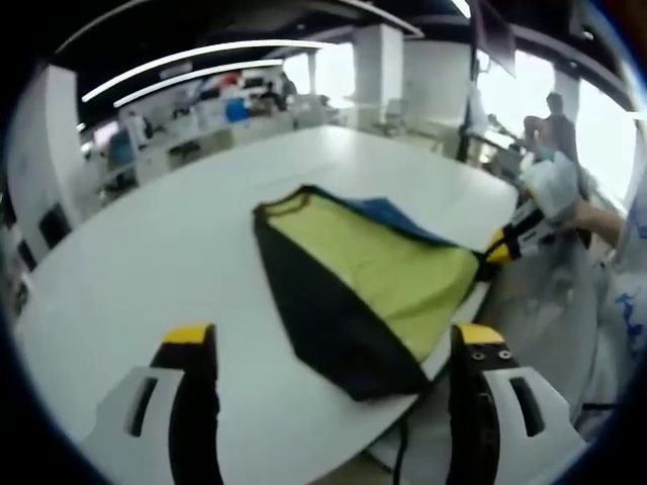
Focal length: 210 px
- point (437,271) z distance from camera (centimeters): 30
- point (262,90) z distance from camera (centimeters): 397
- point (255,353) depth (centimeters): 23
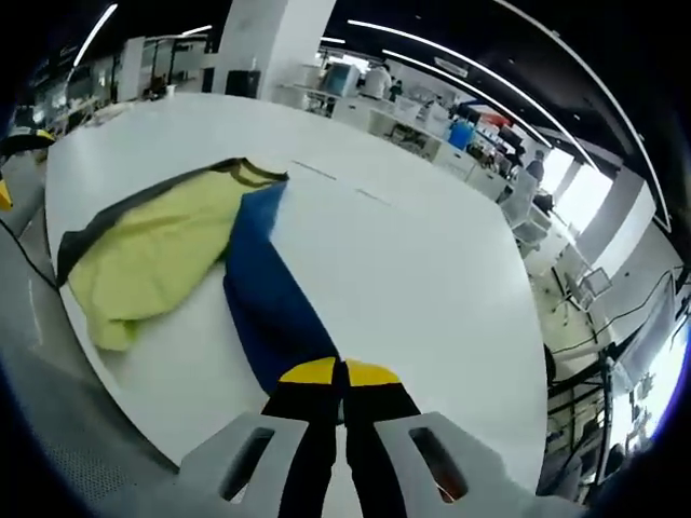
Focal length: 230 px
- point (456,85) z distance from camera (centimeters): 401
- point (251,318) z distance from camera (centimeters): 21
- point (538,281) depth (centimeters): 217
